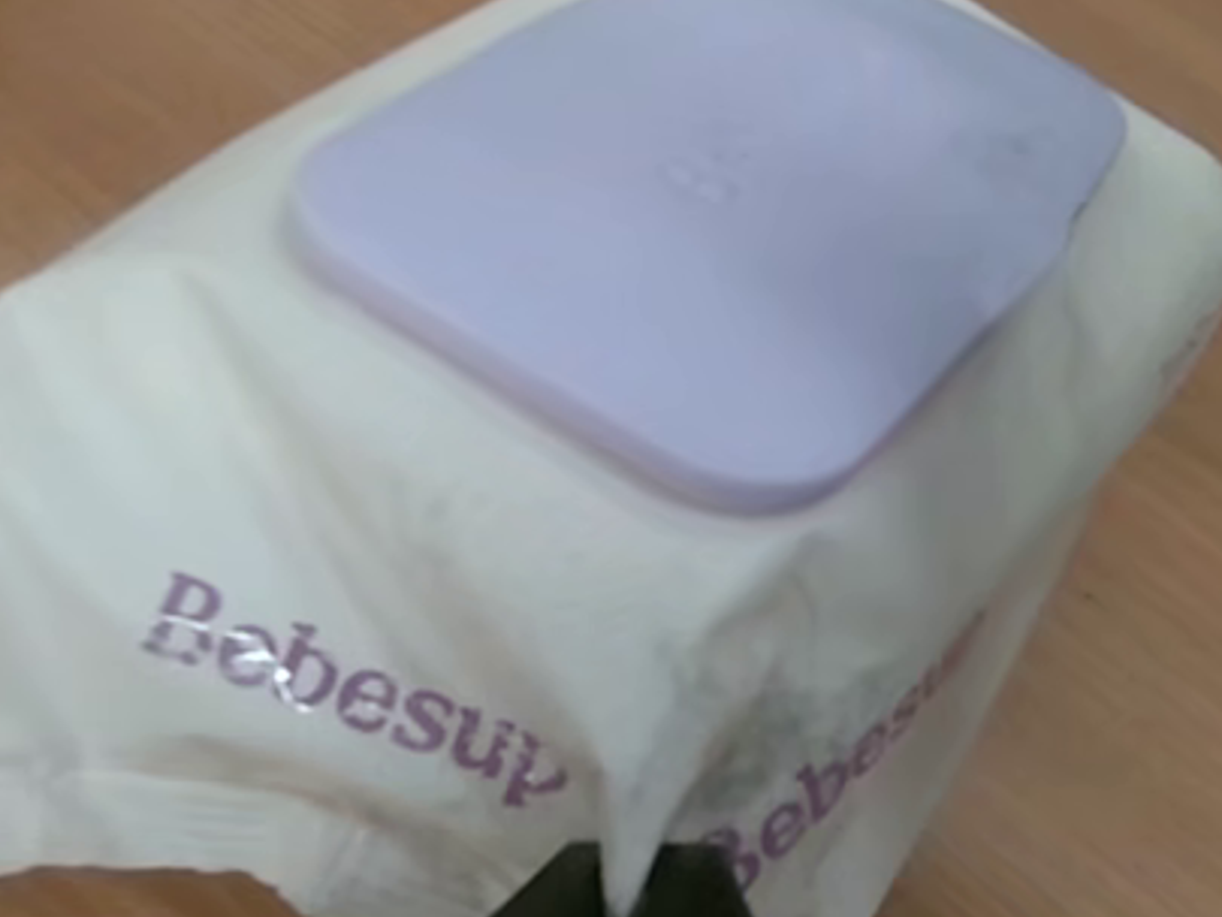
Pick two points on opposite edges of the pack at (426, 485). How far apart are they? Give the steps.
Actual size: about 13.4 cm
Endpoints: (50, 269), (947, 786)
Size in the image = sqrt((947 - 50)^2 + (786 - 269)^2) = 1035 px
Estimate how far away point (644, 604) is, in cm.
11.7
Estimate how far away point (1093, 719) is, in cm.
21.8
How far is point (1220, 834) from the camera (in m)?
0.21
